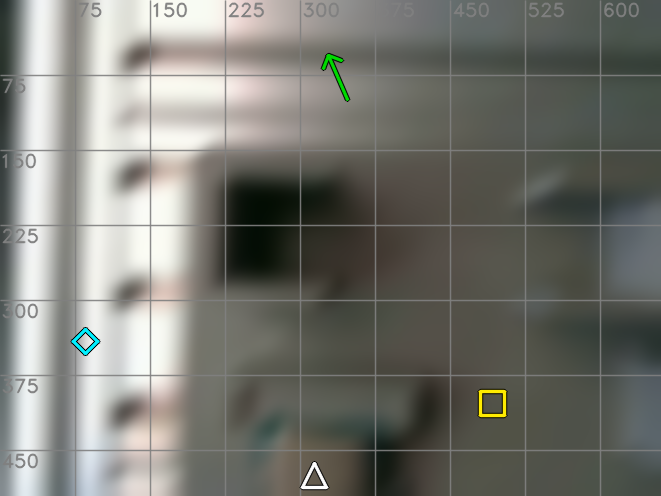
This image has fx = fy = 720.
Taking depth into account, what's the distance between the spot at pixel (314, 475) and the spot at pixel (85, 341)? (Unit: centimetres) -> 8.9
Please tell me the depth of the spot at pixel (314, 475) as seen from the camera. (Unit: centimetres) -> 21.8
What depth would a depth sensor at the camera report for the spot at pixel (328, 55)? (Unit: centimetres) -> 24.0
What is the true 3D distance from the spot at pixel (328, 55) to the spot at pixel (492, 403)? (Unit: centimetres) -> 12.6
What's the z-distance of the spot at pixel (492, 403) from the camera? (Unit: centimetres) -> 23.0
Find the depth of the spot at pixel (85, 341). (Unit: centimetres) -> 24.1
